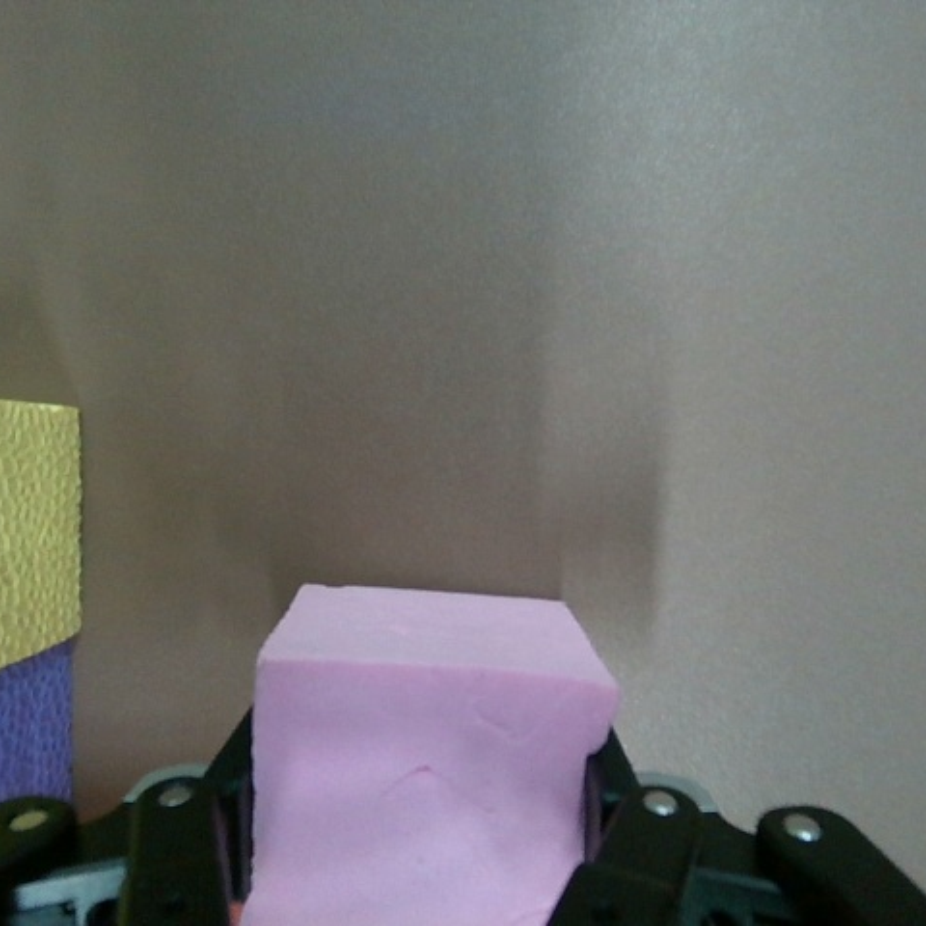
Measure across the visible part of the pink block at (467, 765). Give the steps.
True span: about 5.5 cm
Edges: (254, 753), (583, 773)
Span in the image = sqrt((583 - 254)^2 + (773 - 753)^2) = 330 px
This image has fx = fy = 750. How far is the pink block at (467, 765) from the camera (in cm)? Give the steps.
Depth = focal length * true span / span in the image = 750 * 5.5 / 330 = 12.5 cm
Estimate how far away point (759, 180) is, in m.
0.178
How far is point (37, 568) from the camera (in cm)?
17.3
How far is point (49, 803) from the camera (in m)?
0.110
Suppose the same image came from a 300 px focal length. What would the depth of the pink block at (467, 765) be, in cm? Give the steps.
Depth = focal length * true span / span in the image = 300 * 5.5 / 330 = 5.0 cm
